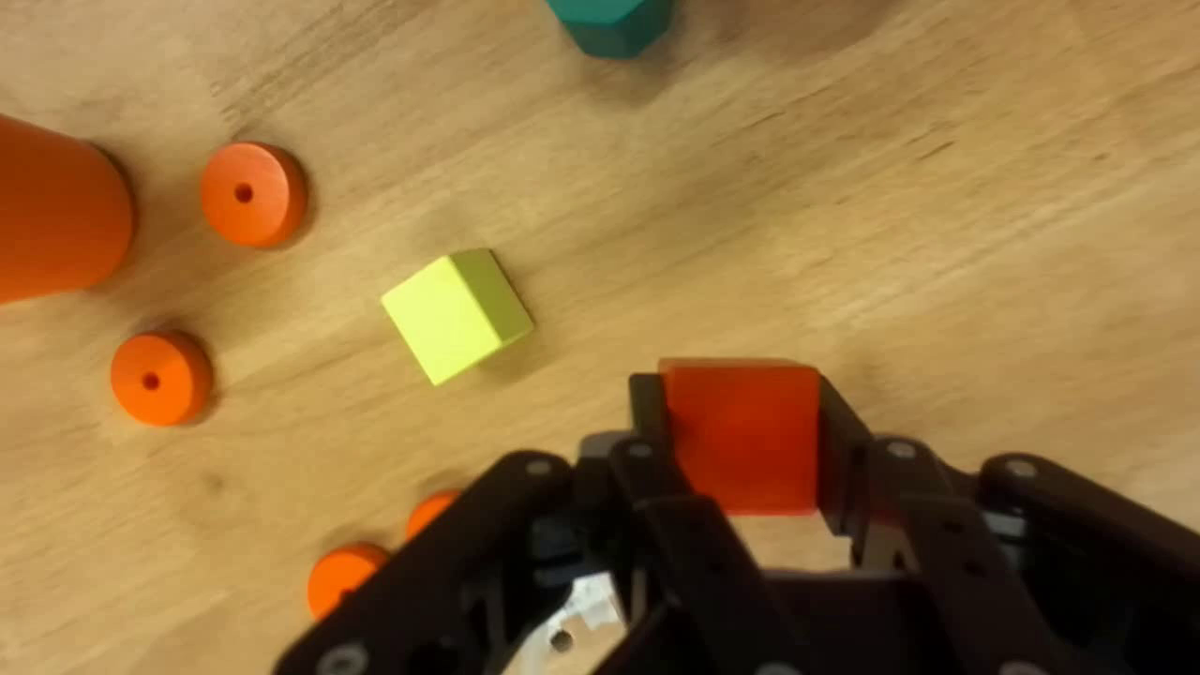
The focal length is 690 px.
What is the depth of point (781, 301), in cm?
23.3
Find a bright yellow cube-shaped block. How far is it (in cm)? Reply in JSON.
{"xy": [460, 317], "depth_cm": 21.9}
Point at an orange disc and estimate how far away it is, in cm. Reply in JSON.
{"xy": [251, 181], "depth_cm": 24.3}
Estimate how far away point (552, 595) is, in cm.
12.0
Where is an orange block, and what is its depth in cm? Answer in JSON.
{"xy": [743, 404], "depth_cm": 14.6}
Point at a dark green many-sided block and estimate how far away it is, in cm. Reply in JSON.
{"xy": [614, 26], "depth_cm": 19.5}
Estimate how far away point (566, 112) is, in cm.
23.4
